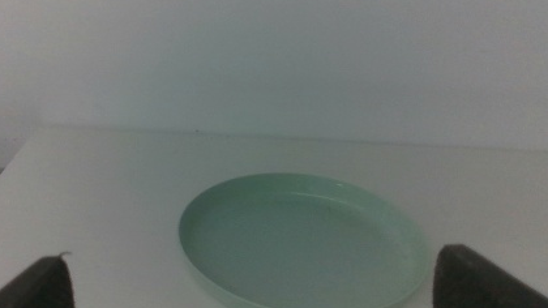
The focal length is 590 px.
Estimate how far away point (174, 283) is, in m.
0.422
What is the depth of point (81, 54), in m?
0.622
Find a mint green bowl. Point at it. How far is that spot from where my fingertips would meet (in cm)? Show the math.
Where the fingertips would meet: pixel (254, 296), depth: about 11.9 cm
Mint green bowl: pixel (308, 255), depth: about 46.1 cm
Forward = object depth - fingertip depth = 46.1 - 11.9 = 34.2 cm
Right of the fingertips: about 5.4 cm
Down from the fingertips: about 5.7 cm
Total distance = sqrt(forward^2 + right^2 + down^2) = sqrt(34.2^2 + 5.4^2 + 5.7^2) = 35.1 cm
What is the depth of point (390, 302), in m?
0.389
